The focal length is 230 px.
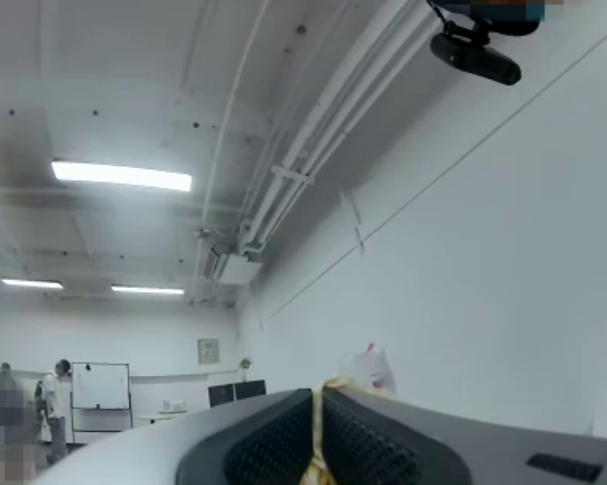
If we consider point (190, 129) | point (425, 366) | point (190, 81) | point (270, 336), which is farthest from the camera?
point (270, 336)

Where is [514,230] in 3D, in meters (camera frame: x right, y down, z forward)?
(0.982, -0.085, 0.882)

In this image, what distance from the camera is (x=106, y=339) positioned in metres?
3.743

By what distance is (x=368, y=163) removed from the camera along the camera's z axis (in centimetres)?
192.6

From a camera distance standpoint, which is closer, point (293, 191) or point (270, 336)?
point (293, 191)

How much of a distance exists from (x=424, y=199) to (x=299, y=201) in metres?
1.850

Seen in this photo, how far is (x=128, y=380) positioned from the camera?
11.827 feet

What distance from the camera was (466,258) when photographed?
108.7 centimetres

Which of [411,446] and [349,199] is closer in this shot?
[411,446]

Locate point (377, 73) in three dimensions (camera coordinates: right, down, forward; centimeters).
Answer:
(43.6, -104.8, 127.8)

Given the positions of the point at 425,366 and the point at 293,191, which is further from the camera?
the point at 293,191

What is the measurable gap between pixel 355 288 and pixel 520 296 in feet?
3.922

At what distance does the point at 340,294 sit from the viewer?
2029 mm

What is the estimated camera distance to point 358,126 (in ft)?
6.898

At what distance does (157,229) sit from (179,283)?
1.579m

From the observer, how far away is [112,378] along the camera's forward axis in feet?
11.407

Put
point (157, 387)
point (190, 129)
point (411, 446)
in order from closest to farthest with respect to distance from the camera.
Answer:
point (411, 446)
point (190, 129)
point (157, 387)

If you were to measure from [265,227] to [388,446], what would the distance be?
104.96 inches

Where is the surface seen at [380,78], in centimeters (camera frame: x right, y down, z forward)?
(48.4, -108.5, 136.6)

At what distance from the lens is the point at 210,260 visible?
11.093 ft

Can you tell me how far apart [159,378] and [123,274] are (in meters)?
2.235

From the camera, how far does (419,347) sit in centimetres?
124.0

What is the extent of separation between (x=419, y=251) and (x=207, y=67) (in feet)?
7.748
